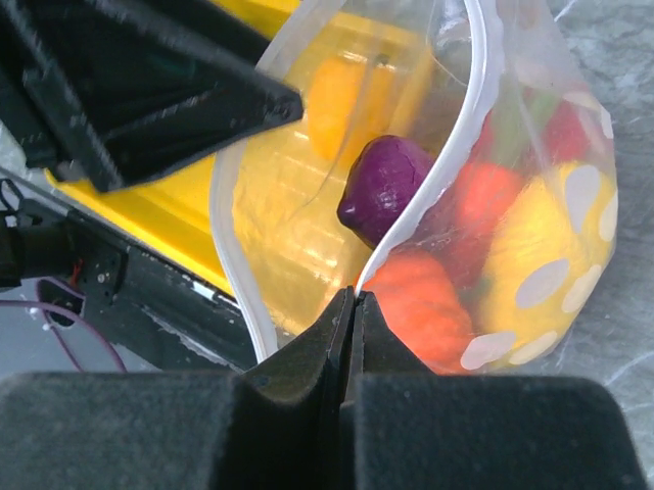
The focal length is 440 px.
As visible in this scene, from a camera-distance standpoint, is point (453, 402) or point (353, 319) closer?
point (453, 402)

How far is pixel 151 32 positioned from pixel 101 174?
0.054m

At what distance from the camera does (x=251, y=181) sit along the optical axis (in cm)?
21.7

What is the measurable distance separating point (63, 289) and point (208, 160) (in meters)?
0.277

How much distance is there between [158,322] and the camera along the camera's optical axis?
1.723ft

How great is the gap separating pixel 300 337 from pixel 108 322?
53.7cm

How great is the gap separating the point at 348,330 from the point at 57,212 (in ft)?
1.973

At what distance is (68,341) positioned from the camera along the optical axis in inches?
23.83

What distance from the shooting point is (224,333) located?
48.1cm

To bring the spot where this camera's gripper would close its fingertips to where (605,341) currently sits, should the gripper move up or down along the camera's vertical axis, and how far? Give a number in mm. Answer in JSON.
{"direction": "down", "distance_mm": 55}

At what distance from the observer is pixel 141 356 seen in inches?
21.31

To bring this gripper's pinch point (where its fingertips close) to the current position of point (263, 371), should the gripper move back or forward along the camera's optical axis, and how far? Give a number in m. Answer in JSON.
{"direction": "back", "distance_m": 0.067}

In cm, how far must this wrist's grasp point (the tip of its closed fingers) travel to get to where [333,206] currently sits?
11.7

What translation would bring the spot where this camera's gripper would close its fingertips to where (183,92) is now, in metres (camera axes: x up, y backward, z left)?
(0.075, -0.021, 0.063)

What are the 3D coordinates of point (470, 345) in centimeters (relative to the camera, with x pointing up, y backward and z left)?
(-4.8, -20.6, -6.9)

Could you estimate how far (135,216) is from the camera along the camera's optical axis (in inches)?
18.26

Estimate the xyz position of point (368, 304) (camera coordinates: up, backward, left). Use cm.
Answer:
(-1.7, -12.6, -1.2)

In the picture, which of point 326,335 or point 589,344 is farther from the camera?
point 589,344

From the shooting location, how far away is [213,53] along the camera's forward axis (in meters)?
0.166

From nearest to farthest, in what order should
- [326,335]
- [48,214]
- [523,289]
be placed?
[326,335] < [523,289] < [48,214]

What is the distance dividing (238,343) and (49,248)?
0.261 meters

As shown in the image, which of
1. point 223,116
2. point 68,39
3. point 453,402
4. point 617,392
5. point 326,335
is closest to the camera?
point 453,402

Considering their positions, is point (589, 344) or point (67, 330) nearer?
point (589, 344)

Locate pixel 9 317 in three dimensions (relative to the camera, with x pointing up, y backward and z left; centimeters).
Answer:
(-10.1, -65.9, 43.7)

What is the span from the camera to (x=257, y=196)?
0.220 meters

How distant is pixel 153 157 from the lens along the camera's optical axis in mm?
179

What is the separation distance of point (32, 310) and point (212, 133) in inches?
22.95
